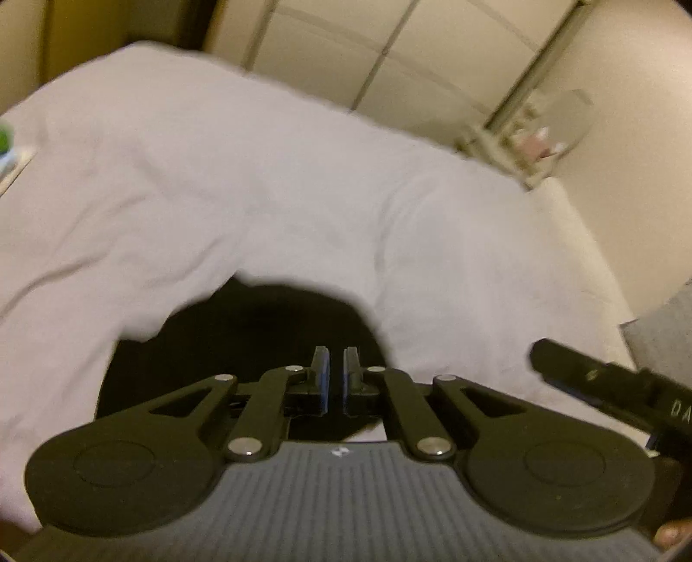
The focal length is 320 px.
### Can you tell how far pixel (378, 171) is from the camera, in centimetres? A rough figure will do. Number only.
87

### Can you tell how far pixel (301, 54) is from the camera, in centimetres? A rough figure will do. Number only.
144

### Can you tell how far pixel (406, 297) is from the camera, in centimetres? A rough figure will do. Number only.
59

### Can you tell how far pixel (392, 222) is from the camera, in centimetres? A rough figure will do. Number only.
72

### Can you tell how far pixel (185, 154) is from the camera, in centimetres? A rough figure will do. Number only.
61

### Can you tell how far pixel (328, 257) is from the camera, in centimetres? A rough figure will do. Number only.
63

